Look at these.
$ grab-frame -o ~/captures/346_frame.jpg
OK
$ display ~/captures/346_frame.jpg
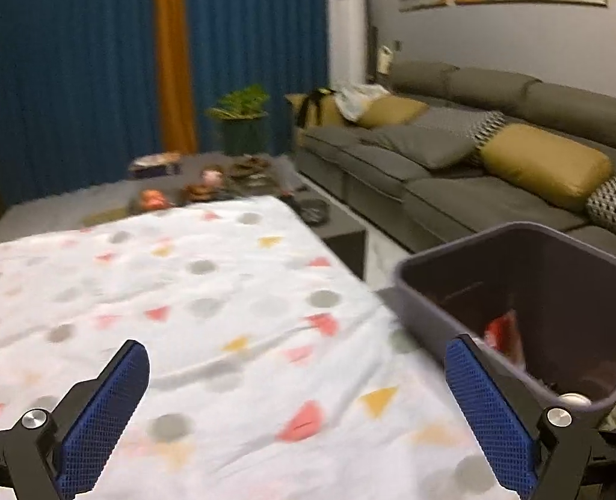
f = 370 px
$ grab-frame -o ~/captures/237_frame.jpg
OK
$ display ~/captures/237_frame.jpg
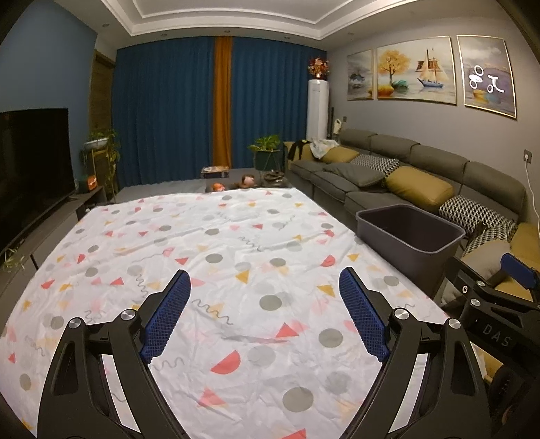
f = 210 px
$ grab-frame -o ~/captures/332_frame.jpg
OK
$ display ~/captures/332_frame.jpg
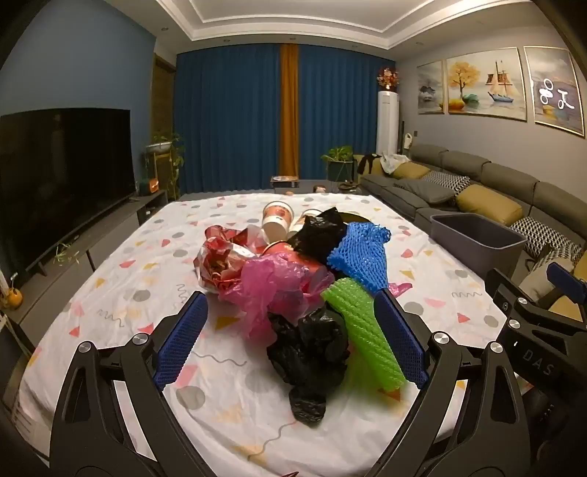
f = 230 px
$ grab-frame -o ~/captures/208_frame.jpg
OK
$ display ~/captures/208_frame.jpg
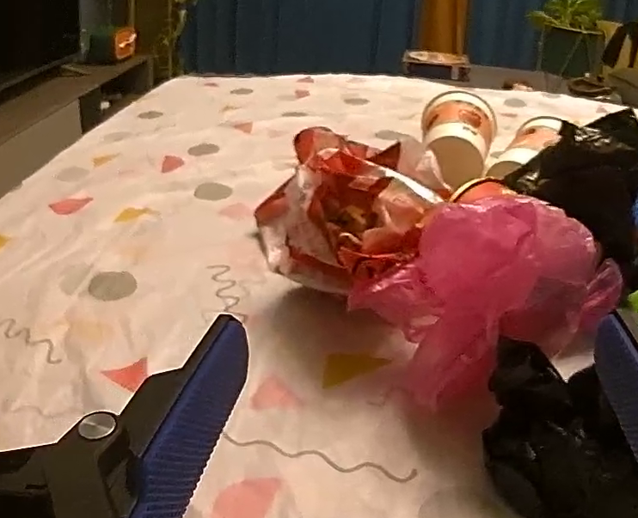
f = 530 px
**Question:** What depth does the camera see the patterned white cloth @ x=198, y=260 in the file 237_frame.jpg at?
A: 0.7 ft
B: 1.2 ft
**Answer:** B: 1.2 ft

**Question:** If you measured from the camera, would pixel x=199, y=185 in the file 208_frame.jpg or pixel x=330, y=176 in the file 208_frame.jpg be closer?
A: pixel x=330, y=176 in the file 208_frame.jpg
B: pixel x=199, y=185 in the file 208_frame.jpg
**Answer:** A: pixel x=330, y=176 in the file 208_frame.jpg

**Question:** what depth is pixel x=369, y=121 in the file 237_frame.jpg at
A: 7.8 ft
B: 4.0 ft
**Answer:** A: 7.8 ft

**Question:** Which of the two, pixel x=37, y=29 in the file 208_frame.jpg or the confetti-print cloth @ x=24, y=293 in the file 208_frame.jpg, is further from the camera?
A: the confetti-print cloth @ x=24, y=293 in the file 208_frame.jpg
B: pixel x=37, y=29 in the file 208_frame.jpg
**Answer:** B: pixel x=37, y=29 in the file 208_frame.jpg

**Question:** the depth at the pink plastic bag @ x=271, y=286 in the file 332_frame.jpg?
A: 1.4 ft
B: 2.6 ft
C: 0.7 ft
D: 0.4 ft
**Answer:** C: 0.7 ft

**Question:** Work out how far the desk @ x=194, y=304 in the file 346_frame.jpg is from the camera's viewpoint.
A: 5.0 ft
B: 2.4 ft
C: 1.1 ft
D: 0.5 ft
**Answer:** C: 1.1 ft

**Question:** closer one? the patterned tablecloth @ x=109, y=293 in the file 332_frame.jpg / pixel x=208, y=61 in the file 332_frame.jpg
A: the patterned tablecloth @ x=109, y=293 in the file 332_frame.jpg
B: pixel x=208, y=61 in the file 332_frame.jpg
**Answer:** A: the patterned tablecloth @ x=109, y=293 in the file 332_frame.jpg

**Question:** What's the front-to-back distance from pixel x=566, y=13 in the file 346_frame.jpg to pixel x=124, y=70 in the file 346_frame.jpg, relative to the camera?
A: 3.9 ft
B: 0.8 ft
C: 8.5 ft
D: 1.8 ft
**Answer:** A: 3.9 ft

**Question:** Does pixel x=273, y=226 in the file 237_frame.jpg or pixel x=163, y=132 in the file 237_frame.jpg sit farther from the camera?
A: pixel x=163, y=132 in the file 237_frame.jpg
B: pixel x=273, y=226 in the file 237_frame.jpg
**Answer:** A: pixel x=163, y=132 in the file 237_frame.jpg

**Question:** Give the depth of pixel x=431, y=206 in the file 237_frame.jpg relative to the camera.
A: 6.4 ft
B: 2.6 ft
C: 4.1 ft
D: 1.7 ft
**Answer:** C: 4.1 ft

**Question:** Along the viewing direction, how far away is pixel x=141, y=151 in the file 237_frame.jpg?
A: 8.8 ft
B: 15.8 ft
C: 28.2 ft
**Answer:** A: 8.8 ft

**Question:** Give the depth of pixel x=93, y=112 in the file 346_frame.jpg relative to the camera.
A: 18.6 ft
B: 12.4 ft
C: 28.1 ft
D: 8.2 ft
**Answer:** D: 8.2 ft

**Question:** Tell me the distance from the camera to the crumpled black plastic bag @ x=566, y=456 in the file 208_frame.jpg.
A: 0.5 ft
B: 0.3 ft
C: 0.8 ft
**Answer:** A: 0.5 ft

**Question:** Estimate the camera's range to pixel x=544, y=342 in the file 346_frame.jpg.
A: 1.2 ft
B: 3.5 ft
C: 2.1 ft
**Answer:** A: 1.2 ft

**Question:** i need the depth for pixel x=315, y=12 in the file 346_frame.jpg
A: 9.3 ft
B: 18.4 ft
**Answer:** A: 9.3 ft

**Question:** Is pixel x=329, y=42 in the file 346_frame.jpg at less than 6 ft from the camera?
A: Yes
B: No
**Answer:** B: No

